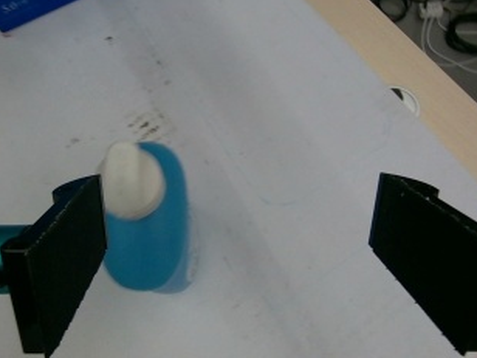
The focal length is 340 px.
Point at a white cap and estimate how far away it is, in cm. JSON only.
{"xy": [130, 171], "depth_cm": 15.2}
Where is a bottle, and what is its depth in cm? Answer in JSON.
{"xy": [149, 264], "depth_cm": 17.8}
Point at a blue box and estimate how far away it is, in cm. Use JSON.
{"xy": [14, 5], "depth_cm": 41.1}
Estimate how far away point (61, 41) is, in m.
0.429
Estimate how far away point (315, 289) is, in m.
0.317
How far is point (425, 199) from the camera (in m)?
0.080
